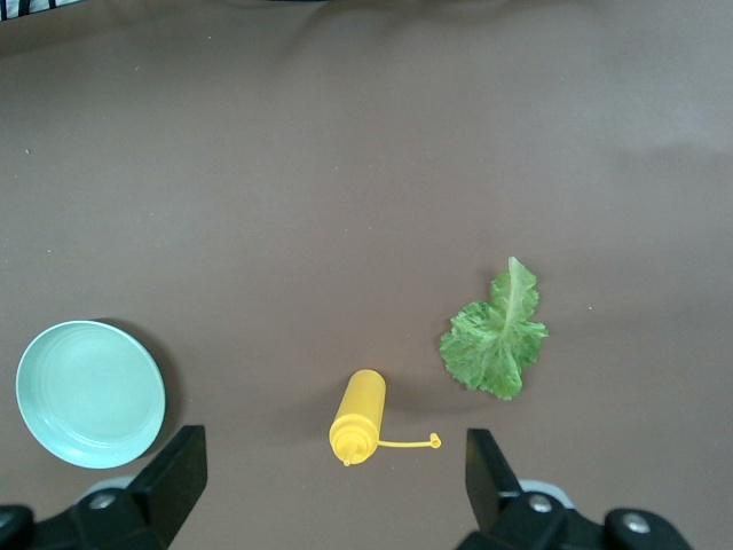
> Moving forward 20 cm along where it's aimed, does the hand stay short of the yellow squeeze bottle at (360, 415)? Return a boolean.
true
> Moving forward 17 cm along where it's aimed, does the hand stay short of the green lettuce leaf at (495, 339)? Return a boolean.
true
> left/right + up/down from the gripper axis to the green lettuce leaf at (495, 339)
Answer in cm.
The alignment correction needed for the green lettuce leaf at (495, 339) in the gripper's own frame is 16.2 cm right and 5.5 cm down.
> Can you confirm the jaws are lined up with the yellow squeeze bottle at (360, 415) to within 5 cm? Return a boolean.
false
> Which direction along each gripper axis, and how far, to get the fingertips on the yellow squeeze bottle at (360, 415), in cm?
Go 0.4 cm right, 10.2 cm down and 25.0 cm forward.
